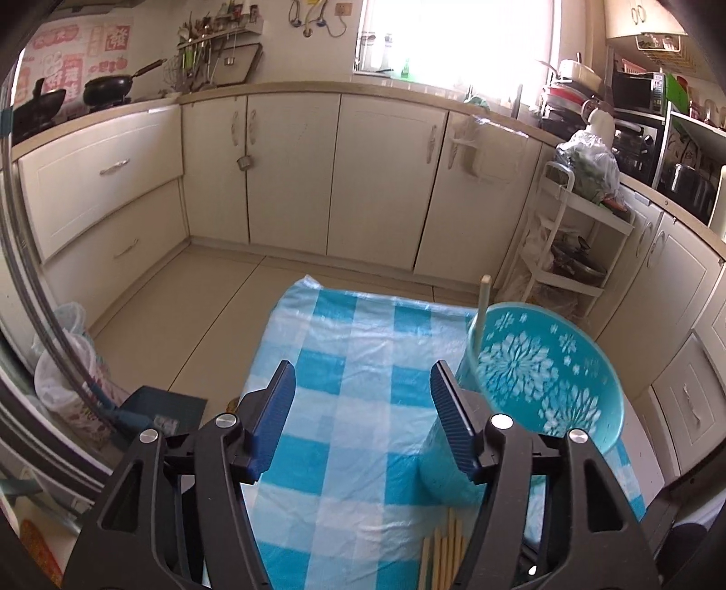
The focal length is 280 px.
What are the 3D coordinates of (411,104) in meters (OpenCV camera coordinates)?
(0.168, -0.635, 0.761)

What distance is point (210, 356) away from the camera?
77.8 centimetres

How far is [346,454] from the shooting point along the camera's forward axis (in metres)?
0.233

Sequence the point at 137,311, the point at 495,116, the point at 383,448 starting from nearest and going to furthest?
the point at 383,448, the point at 495,116, the point at 137,311

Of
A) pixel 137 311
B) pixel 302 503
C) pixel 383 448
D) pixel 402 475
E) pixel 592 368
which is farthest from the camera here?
pixel 137 311

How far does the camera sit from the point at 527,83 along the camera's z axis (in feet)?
3.218

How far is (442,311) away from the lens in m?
0.411

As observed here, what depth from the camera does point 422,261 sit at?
1117mm

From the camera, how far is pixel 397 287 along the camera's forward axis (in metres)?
1.175

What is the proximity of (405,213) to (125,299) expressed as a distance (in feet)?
3.952

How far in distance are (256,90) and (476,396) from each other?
1.127m

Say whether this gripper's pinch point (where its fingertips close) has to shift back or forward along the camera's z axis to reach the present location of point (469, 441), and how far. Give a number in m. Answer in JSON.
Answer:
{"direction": "back", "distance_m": 0.061}

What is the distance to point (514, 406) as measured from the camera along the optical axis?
0.695 feet

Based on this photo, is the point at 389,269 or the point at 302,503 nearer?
the point at 302,503

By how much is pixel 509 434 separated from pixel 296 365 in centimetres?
27.1

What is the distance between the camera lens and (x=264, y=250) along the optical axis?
3.971 feet

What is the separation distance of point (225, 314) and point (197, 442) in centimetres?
97.4

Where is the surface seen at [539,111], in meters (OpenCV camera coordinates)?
(0.959, -0.983, 1.025)

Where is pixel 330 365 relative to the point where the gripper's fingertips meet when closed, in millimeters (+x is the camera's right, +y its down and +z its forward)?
(-35, 47, 183)

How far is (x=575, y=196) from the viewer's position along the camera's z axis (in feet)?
1.978

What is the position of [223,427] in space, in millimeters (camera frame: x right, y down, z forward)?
(-41, 40, 69)

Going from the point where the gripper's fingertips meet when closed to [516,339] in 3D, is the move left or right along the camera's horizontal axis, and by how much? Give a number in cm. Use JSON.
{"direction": "right", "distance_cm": 12.6}

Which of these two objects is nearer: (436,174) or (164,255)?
(436,174)

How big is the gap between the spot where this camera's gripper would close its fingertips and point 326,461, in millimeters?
156

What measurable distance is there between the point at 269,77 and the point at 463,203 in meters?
1.233

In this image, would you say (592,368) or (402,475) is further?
(402,475)

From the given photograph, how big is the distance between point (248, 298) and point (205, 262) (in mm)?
366
